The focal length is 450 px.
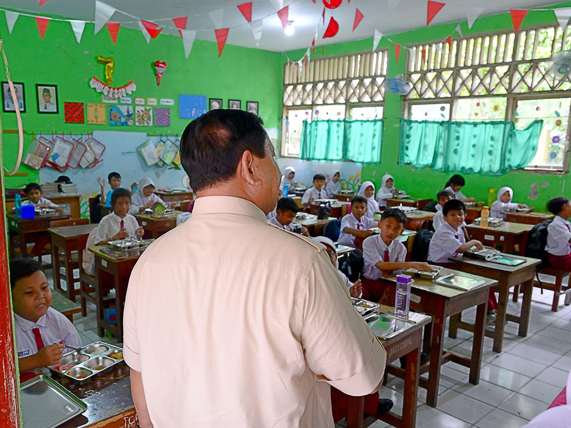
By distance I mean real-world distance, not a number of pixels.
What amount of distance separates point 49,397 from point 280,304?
1.14 metres

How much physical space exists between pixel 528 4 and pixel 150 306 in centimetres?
801

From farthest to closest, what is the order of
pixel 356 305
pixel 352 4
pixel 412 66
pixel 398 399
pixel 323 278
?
pixel 412 66 → pixel 352 4 → pixel 398 399 → pixel 356 305 → pixel 323 278

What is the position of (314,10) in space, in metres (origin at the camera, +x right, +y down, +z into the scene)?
(0.48, -3.38, 7.43)

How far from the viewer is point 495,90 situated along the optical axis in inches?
299

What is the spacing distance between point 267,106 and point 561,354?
28.2 ft

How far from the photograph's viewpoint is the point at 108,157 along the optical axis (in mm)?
8558

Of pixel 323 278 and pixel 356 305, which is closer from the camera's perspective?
pixel 323 278

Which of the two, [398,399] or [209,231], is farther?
[398,399]

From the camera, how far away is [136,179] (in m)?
9.03

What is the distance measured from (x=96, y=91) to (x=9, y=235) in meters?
3.84

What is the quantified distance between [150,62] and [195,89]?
1.12 meters

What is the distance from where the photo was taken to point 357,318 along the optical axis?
3.36 ft

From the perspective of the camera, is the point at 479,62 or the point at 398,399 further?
the point at 479,62

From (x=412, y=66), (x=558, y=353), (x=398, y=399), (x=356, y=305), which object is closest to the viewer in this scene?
(x=356, y=305)

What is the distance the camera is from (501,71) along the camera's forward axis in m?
7.49

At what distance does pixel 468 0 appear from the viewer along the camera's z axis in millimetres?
6787

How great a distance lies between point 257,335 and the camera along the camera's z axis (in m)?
0.95

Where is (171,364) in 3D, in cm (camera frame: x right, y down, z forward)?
(-27, 35, 104)

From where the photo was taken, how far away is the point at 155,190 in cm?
908

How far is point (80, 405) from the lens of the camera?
150 cm

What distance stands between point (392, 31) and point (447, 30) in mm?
1146

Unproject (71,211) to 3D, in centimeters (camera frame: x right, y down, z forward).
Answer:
(-358, -4, 744)
